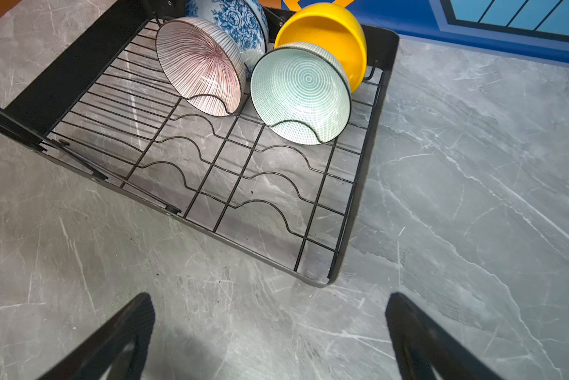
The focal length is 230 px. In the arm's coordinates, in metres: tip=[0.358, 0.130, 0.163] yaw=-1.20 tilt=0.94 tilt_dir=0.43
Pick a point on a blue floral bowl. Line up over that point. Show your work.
Blue floral bowl: at (221, 1)
Going straight down, the gripper lands at: (283, 300)
Error right in the image ~ -0.073 m
Error up in the image ~ 0.335 m
Image right, in the arm's axes = (cos(yaw), sin(yaw)) = (cos(-1.20), sin(-1.20)) = (0.362, -0.932)
Image up, in the arm's axes = (-sin(yaw), cos(yaw)) = (0.932, 0.362)
Move = error right * image right + error up * image up = -0.073 * (0.362, -0.932) + 0.335 * (0.932, 0.362) = (0.286, 0.189) m
Goal = tip + move = (0.358, 0.130) + (0.286, 0.189) = (0.644, 0.319) m
Length of the move = sqrt(0.286**2 + 0.189**2) = 0.343 m
Already lined up (within 0.02 m)? 0.343 >= 0.02, so no
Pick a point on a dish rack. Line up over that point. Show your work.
Dish rack: at (268, 193)
Going straight down, the gripper lands at: (283, 300)
Error right in the image ~ -0.015 m
Error up in the image ~ 0.107 m
Image right, in the arm's axes = (cos(yaw), sin(yaw)) = (cos(-1.20), sin(-1.20)) = (0.362, -0.932)
Image up, in the arm's axes = (-sin(yaw), cos(yaw)) = (0.932, 0.362)
Move = error right * image right + error up * image up = -0.015 * (0.362, -0.932) + 0.107 * (0.932, 0.362) = (0.094, 0.053) m
Goal = tip + move = (0.358, 0.130) + (0.094, 0.053) = (0.452, 0.183) m
Length of the move = sqrt(0.094**2 + 0.053**2) = 0.108 m
Already lined up (within 0.02 m)? 0.108 >= 0.02, so no
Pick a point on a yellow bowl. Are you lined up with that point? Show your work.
Yellow bowl: at (325, 25)
Going straight down, the gripper lands at: (283, 300)
Error right in the image ~ 0.056 m
Error up in the image ~ 0.255 m
Image right, in the arm's axes = (cos(yaw), sin(yaw)) = (cos(-1.20), sin(-1.20)) = (0.362, -0.932)
Image up, in the arm's axes = (-sin(yaw), cos(yaw)) = (0.932, 0.362)
Move = error right * image right + error up * image up = 0.056 * (0.362, -0.932) + 0.255 * (0.932, 0.362) = (0.258, 0.040) m
Goal = tip + move = (0.358, 0.130) + (0.258, 0.040) = (0.616, 0.170) m
Length of the move = sqrt(0.258**2 + 0.040**2) = 0.261 m
Lined up (within 0.02 m)? 0.261 >= 0.02, so no
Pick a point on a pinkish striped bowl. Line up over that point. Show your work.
Pinkish striped bowl: at (198, 54)
Going straight down, the gripper lands at: (283, 300)
Error right in the image ~ -0.105 m
Error up in the image ~ 0.274 m
Image right, in the arm's axes = (cos(yaw), sin(yaw)) = (cos(-1.20), sin(-1.20)) = (0.362, -0.932)
Image up, in the arm's axes = (-sin(yaw), cos(yaw)) = (0.932, 0.362)
Move = error right * image right + error up * image up = -0.105 * (0.362, -0.932) + 0.274 * (0.932, 0.362) = (0.217, 0.197) m
Goal = tip + move = (0.358, 0.130) + (0.217, 0.197) = (0.575, 0.327) m
Length of the move = sqrt(0.217**2 + 0.197**2) = 0.293 m
Already lined up (within 0.02 m)? 0.293 >= 0.02, so no
